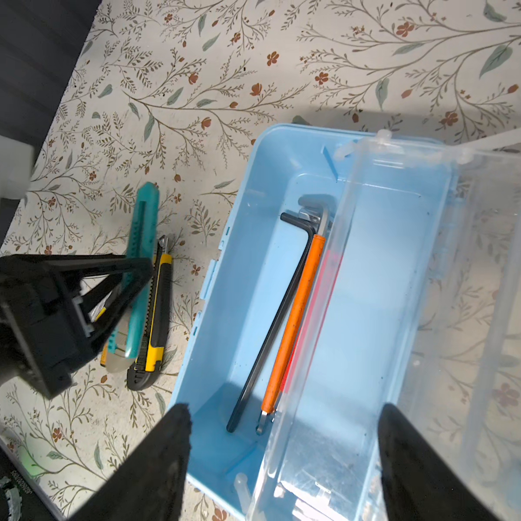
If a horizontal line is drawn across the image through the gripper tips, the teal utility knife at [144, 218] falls above it.
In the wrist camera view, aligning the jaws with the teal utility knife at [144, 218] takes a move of 12 cm left and 0 cm up.
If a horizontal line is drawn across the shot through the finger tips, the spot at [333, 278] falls above it.
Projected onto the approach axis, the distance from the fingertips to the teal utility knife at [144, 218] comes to 18 cm.
